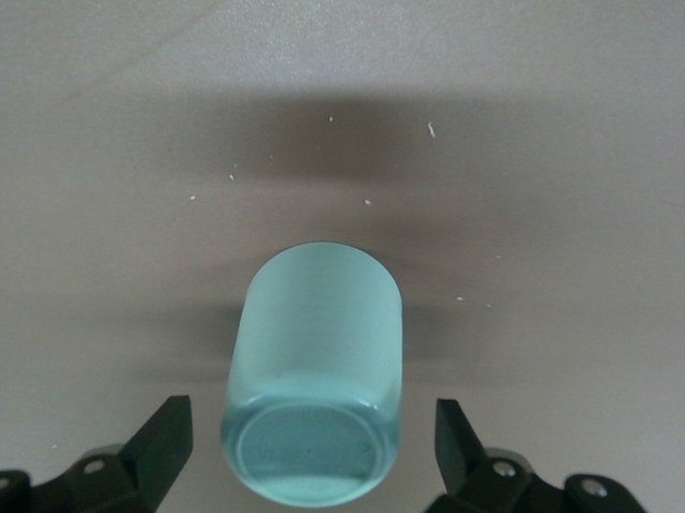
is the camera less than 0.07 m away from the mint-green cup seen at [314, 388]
No.

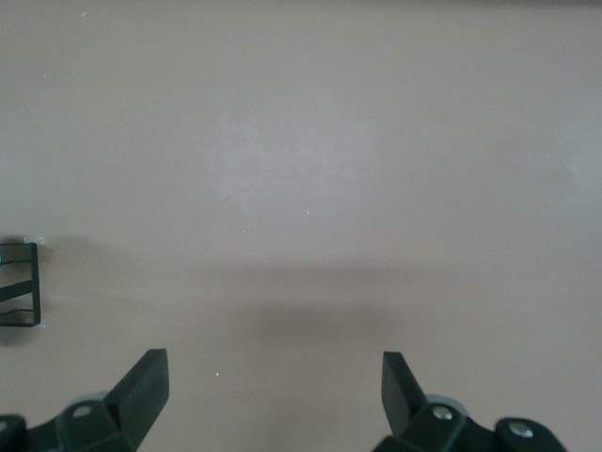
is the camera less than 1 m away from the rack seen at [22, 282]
Yes.

